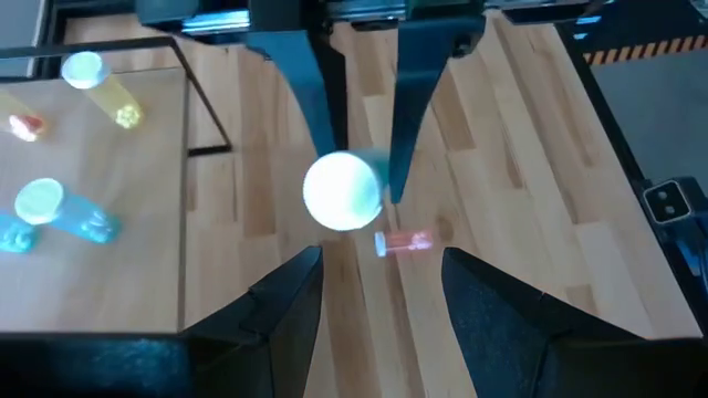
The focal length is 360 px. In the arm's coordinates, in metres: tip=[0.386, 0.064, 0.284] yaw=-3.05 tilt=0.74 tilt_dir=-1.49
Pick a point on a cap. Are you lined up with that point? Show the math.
Cap: pixel (40, 197)
Going straight down, the gripper lands at: (365, 325)
Error right in the picture ≈ -0.196 m
Error up in the picture ≈ 0.059 m
Picture right, in the arm's axes = (cos(yaw), sin(yaw)) = (cos(-3.05), sin(-3.05)) = (-0.996, -0.091)
Picture up, in the arm's axes = (-sin(yaw), cos(yaw)) = (0.091, -0.996)
Move = error right × picture right + error up × picture up = -0.196 × (-0.996, -0.091) + 0.059 × (0.091, -0.996) = (0.201, -0.041) m
New position = tip + move = (0.386, 0.064) + (0.201, -0.041) = (0.587, 0.023) m
Length of the move = √(0.201² + (-0.041)²) = 0.205 m
Lined up (within 0.02 m)? 0.205 ≥ 0.02, so no
